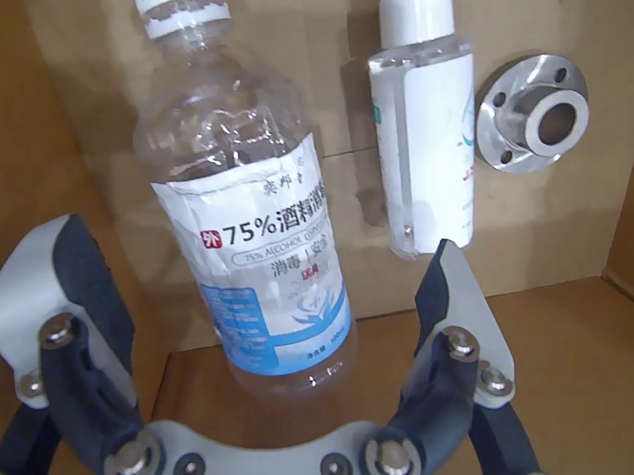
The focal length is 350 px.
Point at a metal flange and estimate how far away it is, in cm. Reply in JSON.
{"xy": [533, 111], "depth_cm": 14.1}
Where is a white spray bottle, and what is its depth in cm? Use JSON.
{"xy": [425, 116], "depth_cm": 12.9}
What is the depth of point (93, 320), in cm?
9.0
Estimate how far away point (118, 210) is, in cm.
18.2
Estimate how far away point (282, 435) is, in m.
0.17
